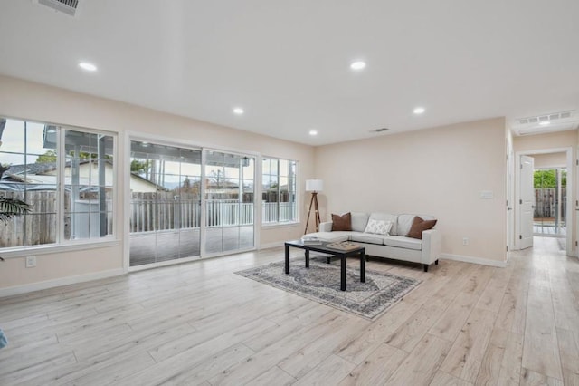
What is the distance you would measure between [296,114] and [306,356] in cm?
355

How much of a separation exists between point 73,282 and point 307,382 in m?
3.44

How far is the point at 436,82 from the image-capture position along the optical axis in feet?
10.4

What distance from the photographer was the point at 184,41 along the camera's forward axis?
2.40 meters

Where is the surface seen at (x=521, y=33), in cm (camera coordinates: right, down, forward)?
(191, -130, 222)

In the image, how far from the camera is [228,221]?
17.5 feet

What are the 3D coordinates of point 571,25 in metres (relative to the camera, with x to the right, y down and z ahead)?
(2.21, -1.31, 2.12)

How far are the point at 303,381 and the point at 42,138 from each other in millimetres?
4086

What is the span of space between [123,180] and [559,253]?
26.8 feet

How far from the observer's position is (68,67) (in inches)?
114

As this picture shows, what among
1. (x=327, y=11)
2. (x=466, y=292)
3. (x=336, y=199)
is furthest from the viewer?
(x=336, y=199)

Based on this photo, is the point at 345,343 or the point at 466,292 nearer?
the point at 345,343

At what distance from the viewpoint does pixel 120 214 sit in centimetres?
395

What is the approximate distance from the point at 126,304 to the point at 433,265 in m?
4.51

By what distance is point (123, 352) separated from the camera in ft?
6.69

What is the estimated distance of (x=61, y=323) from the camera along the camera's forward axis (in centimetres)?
248

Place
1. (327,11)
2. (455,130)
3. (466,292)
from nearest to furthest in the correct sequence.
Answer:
(327,11) < (466,292) < (455,130)

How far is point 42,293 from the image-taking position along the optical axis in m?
3.20

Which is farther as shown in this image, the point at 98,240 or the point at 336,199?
the point at 336,199

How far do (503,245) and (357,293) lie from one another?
2958mm

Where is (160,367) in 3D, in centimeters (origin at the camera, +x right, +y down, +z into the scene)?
(-89, 121, 187)

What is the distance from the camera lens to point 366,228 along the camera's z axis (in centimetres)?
534

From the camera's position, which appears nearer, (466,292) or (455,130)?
(466,292)
